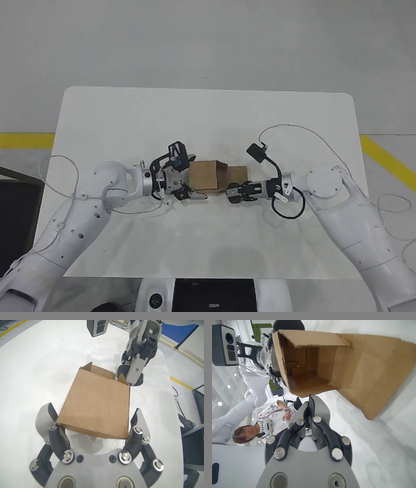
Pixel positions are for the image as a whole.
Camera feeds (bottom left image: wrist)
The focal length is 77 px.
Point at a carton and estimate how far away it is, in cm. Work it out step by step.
Pixel: (97, 403)
Opposite edges: (69, 391), (128, 416)
Span in the image = √((128 − 69)² + (416 − 391)²) = 64 px
Physical span ≈ 8.3 cm
Distance = focal length × physical span / span in the image = 77 × 8.3 / 64 = 10.0 cm
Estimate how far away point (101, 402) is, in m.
0.097
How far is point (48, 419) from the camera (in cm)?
8.0
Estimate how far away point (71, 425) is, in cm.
7.9
